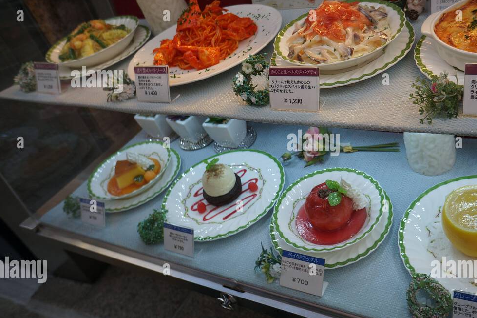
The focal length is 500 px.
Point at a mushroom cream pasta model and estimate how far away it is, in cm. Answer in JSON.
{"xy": [339, 32], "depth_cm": 78.3}
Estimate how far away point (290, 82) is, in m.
0.724
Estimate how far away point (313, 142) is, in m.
1.133
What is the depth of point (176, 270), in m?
1.051
